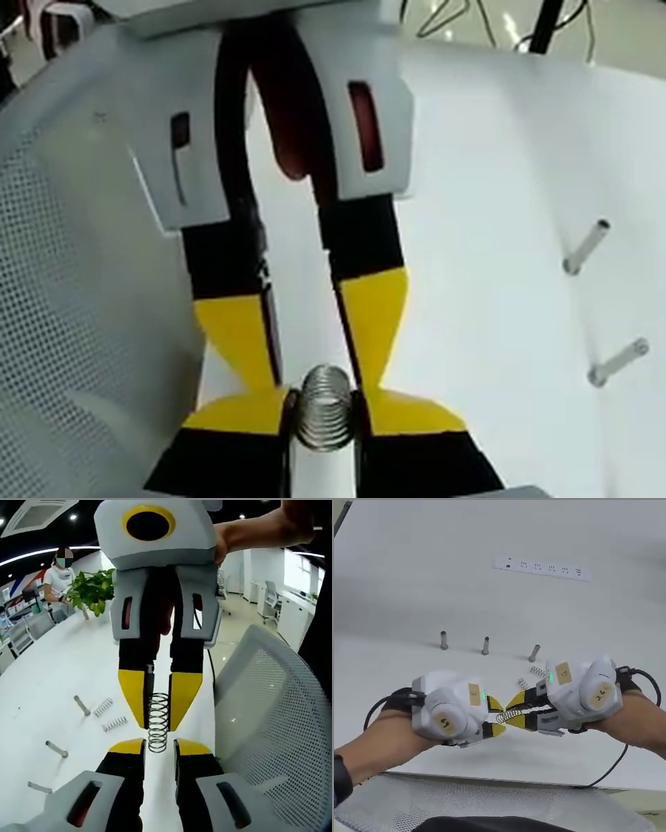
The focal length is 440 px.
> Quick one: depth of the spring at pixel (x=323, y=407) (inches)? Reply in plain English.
Measured from the camera, the spring at pixel (x=323, y=407) is 4.6 inches away.
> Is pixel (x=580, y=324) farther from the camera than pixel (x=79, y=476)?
Yep.
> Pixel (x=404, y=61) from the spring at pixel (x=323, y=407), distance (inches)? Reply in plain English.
A straight line from pixel (x=404, y=61) to the spring at pixel (x=323, y=407) would be 18.1 inches long.
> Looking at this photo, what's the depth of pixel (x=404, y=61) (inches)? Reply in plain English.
Measured from the camera, pixel (x=404, y=61) is 19.0 inches away.
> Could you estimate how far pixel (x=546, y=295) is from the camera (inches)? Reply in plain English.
The distance between the lens and pixel (x=546, y=295) is 12.3 inches.
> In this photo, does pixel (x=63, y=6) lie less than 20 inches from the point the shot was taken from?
Nope.
